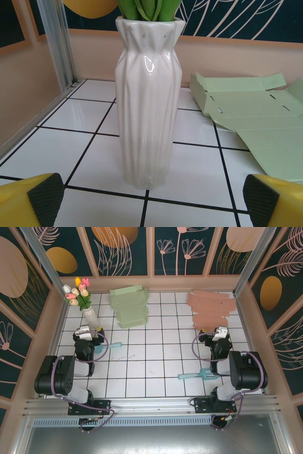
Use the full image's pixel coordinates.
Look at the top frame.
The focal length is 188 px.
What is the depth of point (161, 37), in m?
0.131
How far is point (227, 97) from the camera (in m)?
0.420
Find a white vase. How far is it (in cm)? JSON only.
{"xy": [147, 104], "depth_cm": 15.4}
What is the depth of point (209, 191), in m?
0.225
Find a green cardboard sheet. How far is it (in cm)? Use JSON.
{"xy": [255, 109], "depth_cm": 38.5}
